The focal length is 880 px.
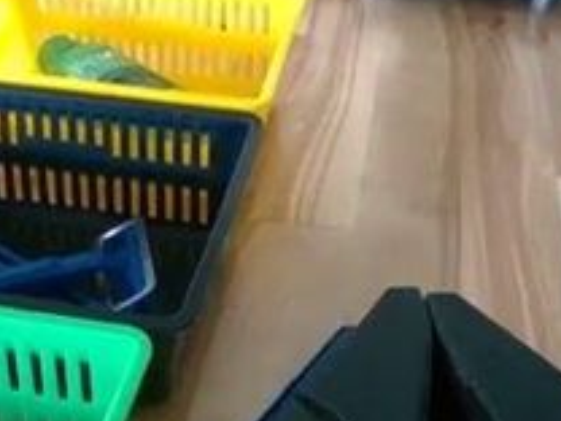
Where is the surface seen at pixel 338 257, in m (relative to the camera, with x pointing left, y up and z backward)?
(-0.024, -0.019, -0.349)

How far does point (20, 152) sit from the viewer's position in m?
0.35

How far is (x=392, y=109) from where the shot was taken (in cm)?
44.1

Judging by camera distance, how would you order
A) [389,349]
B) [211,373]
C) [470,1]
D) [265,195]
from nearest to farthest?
[389,349] → [211,373] → [265,195] → [470,1]

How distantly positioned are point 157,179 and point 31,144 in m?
0.05

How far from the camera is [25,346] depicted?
245 millimetres

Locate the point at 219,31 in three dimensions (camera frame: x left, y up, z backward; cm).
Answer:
(2.9, 8.9, -43.4)

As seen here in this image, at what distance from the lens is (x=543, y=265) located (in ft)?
1.14

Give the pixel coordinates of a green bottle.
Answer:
[109, 63]

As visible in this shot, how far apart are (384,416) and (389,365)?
1.1 cm

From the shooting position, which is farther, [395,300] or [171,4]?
[171,4]

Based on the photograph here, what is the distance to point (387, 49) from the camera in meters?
0.49

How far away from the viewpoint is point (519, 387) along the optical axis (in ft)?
0.25

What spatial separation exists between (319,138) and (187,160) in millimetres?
94

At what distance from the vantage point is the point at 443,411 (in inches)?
3.43

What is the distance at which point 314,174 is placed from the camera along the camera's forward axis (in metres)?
0.40

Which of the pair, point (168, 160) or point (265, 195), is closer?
point (168, 160)

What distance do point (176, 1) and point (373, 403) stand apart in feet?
1.25
